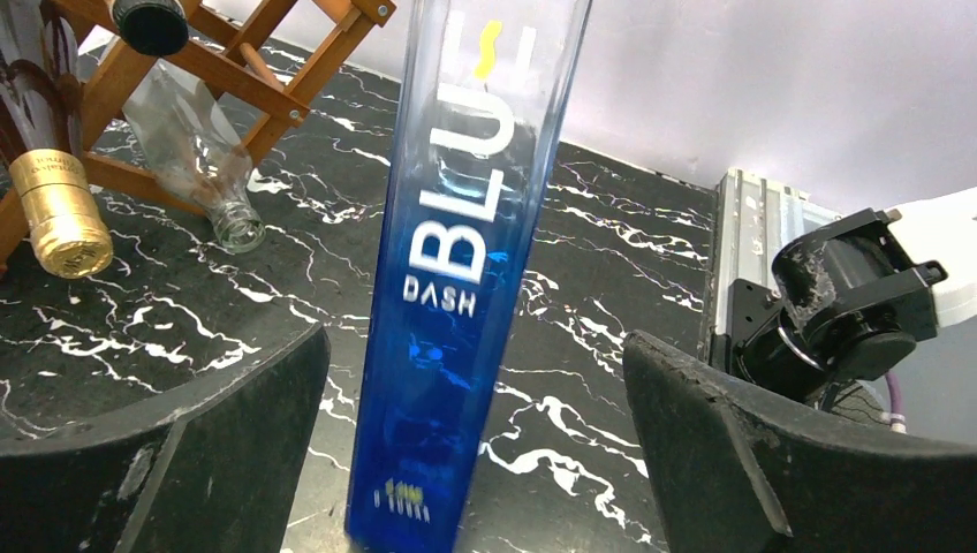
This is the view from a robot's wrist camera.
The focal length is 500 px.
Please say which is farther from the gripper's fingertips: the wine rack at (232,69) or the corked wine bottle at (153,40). The wine rack
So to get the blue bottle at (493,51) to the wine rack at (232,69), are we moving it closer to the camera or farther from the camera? Farther
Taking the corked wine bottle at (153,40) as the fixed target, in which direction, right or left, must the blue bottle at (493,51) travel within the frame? Left
